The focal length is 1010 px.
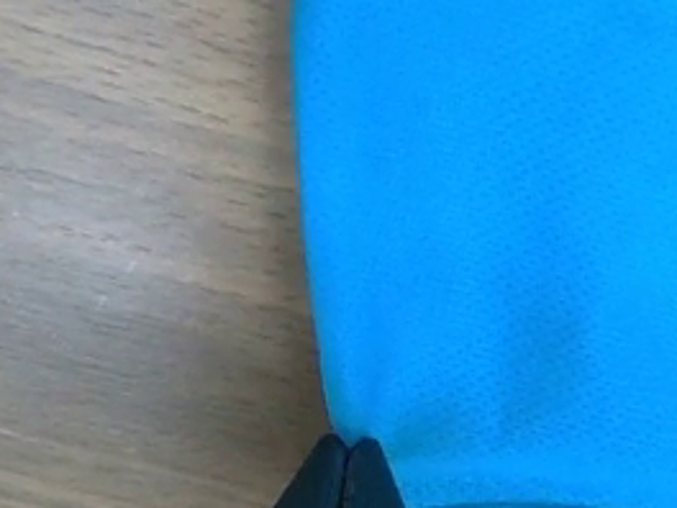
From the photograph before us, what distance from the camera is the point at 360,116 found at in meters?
0.136

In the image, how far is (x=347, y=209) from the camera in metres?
0.139

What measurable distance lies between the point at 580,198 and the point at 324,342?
0.135ft

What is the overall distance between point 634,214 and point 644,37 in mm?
24

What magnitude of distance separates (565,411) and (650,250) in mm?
26

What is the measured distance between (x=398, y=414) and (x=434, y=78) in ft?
0.157

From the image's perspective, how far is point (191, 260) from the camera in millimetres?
148

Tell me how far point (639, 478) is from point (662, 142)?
5.0cm

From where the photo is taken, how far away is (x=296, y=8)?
0.437 ft

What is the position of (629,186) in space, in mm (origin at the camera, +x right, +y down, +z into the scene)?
(40, -9, 137)

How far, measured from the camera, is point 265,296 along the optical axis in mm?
149

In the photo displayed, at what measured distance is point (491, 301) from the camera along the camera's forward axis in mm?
141

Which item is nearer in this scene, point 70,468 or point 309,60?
point 309,60

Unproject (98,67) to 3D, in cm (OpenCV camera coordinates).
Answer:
(-3.2, -2.5, 14.0)

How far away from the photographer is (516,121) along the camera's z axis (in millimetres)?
136

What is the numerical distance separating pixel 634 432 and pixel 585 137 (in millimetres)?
44

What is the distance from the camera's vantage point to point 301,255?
5.81 inches

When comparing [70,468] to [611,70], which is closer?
[611,70]

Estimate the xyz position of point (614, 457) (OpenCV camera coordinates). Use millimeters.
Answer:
(41, 30, 146)

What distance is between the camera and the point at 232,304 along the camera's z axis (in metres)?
0.150
